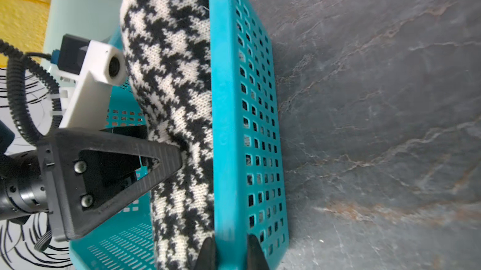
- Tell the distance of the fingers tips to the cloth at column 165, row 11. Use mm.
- The cloth at column 165, row 11 is located 147mm from the end effector's fingertips.
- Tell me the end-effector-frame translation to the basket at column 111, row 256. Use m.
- In the end effector's own frame, reaching the basket at column 111, row 256 takes a move of 0.113m left, 0.100m down and 0.061m forward.
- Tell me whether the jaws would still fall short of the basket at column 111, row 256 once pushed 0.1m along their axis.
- No.
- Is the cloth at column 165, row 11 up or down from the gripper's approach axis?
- To aim directly at the cloth at column 165, row 11, the end effector must shift, in its own frame, up.
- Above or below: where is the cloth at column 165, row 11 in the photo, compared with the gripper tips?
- In the photo, the cloth at column 165, row 11 is above the gripper tips.
